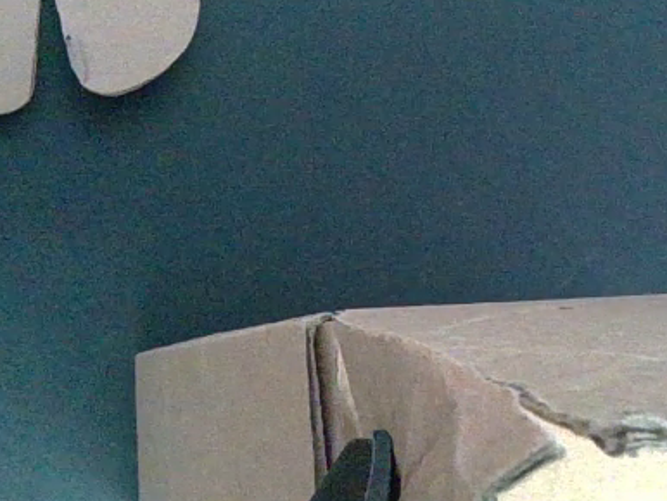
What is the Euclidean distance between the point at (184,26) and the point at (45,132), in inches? 2.7 inches
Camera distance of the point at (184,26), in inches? 11.1 inches
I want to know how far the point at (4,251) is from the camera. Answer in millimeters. 251 millimeters
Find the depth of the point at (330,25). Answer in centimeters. 32.0 centimeters
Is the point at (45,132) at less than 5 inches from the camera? No
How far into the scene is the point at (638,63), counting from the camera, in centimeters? 40.5 centimeters
